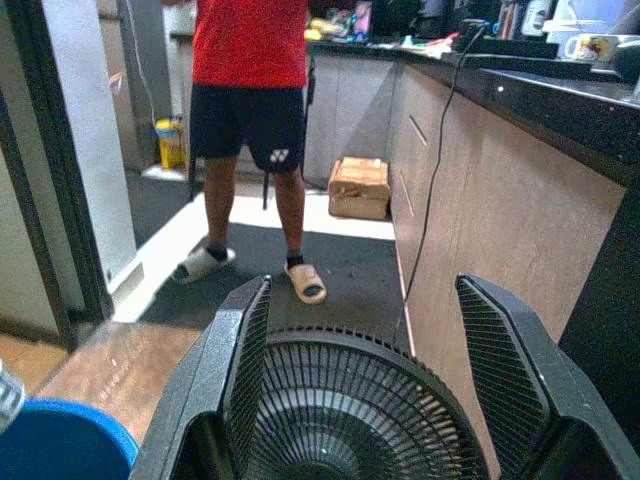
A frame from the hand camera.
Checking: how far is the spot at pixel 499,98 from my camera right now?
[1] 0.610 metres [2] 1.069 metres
[1]

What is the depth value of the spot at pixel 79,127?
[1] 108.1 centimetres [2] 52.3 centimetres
[1]

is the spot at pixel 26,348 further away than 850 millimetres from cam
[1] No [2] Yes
[2]

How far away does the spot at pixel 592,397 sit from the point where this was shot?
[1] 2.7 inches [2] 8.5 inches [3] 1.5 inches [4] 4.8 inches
[1]

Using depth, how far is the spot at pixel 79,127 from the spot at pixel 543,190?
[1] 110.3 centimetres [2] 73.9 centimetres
[1]

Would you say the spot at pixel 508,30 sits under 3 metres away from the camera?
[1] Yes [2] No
[1]

